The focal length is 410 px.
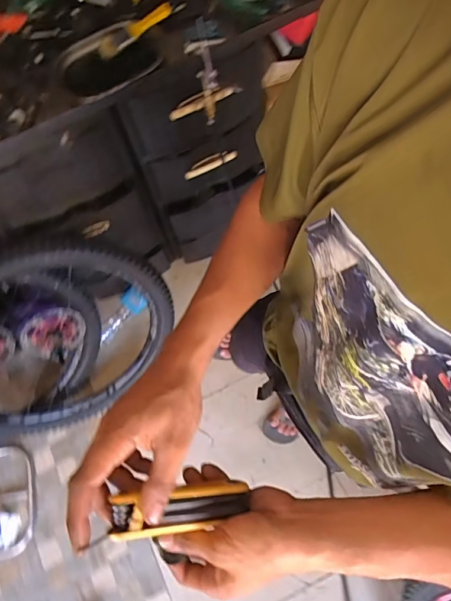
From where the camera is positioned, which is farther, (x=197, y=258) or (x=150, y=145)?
(x=197, y=258)

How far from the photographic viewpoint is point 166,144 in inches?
37.25

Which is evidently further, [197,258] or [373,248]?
[197,258]

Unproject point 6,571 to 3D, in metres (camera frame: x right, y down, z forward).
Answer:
(-0.690, 0.841, 1.313)

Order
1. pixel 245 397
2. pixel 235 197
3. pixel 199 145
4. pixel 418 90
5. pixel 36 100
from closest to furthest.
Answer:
pixel 418 90, pixel 36 100, pixel 199 145, pixel 235 197, pixel 245 397

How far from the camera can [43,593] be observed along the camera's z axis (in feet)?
4.127

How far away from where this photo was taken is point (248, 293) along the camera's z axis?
1.407 feet

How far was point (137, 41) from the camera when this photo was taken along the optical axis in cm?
76.4

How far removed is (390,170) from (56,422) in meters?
1.325

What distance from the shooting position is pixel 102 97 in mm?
713

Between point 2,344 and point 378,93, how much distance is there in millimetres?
1256

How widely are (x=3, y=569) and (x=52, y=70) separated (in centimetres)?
144.4

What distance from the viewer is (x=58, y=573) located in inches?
51.21

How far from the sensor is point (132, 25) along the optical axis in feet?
2.484

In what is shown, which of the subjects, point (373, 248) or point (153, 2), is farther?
point (153, 2)

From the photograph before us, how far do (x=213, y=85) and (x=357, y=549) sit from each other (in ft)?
2.573

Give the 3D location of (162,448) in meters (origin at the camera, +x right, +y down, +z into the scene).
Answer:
(-0.052, 0.118, 0.342)

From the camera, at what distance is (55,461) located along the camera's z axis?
53.96 inches

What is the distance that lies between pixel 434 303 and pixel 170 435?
0.220 m

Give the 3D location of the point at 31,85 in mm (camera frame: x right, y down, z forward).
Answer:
(-373, -414, 750)

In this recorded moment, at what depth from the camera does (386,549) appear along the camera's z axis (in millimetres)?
354

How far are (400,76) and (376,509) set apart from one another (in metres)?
0.343

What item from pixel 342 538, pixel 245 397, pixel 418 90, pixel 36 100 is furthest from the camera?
pixel 245 397
